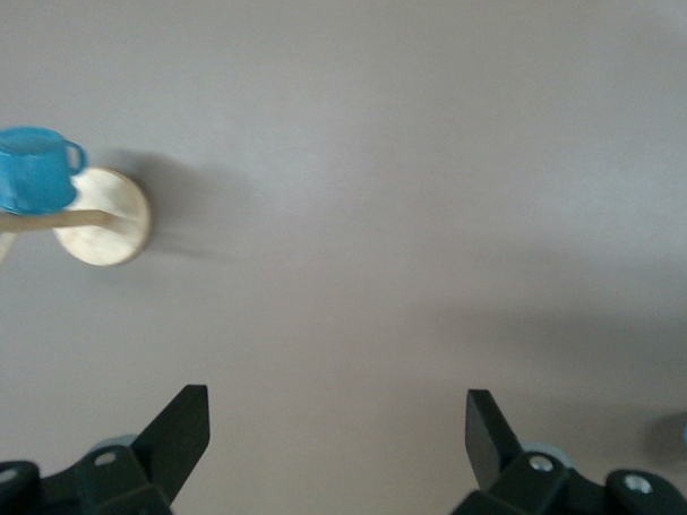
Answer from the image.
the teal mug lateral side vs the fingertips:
Left
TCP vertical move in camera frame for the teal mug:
Up
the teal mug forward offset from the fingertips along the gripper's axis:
10.8 inches
